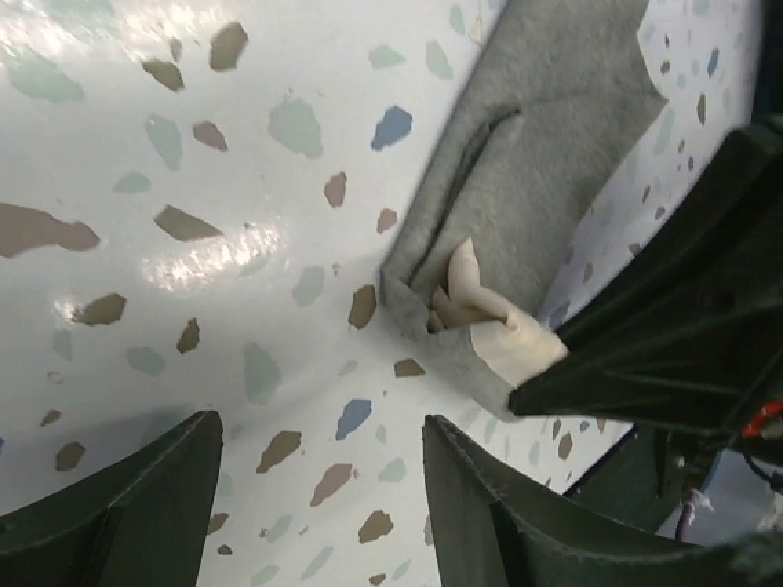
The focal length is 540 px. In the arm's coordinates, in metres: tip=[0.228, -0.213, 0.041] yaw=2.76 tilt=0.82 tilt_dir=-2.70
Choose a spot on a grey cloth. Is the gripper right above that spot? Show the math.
Grey cloth: at (560, 97)
Spot straight below the gripper: (265, 388)
Offset right in the image ≈ 0.145 m
Offset up in the image ≈ 0.101 m
Image right, in the arm's axes = (cos(yaw), sin(yaw)) = (cos(2.76), sin(2.76)) = (-0.928, 0.372)
Image up, in the arm's axes = (-sin(yaw), cos(yaw)) = (-0.372, -0.928)
Move = offset right × image right + offset up × image up = 0.145 × (-0.928, 0.372) + 0.101 × (-0.372, -0.928) = (-0.172, -0.040) m
New position = tip + move = (0.228, -0.213) + (-0.172, -0.040) = (0.056, -0.253) m
Distance to move = √((-0.172)² + (-0.040)²) = 0.177 m
Lined up (within 0.02 m)? 0.177 ≥ 0.02, so no
